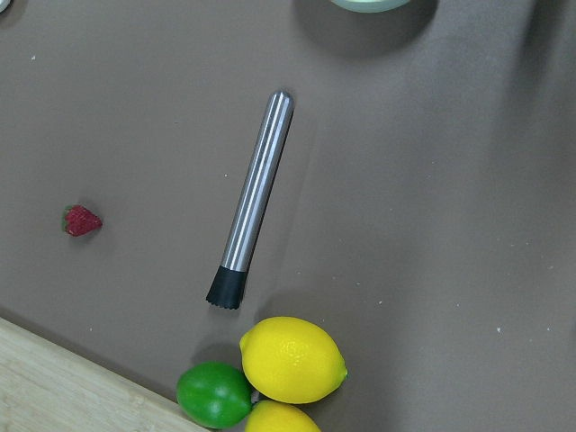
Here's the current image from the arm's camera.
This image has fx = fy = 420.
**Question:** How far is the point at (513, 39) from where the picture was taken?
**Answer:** 0.357 m

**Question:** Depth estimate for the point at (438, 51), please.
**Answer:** 0.372 m

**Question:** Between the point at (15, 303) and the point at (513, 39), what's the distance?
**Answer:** 0.569 m

